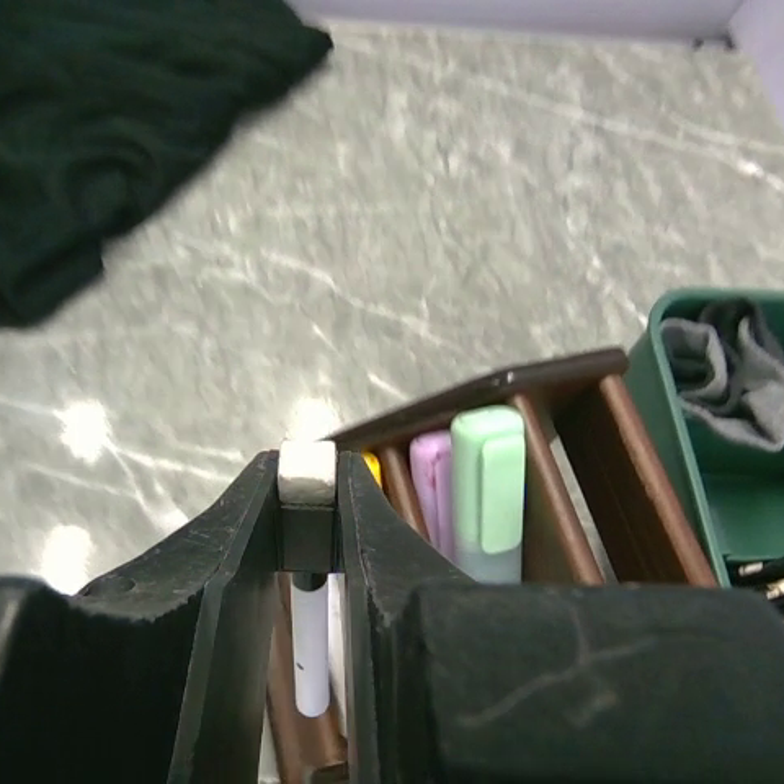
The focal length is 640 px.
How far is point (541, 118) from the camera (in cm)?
47.2
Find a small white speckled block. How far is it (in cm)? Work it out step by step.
Location: (306, 461)
Edge pixels: (307, 441), (307, 503)
Apparent size = 503 - 441 = 62 px
Real size ≈ 1.2 cm
Distance from the camera = focal length × real size / apparent size = 640 × 1.2 / 62 = 12.4 cm
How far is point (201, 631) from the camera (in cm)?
6.1
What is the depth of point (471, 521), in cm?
20.5
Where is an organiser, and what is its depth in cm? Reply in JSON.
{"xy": [755, 505], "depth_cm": 34.2}
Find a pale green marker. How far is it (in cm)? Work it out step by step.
Location: (487, 433)
Edge pixels: (455, 496), (523, 493)
Apparent size = √((523 - 455)² + (496 - 493)²) = 68 px
Real size ≈ 2.1 cm
Distance from the camera = focal length × real size / apparent size = 640 × 2.1 / 68 = 19.8 cm
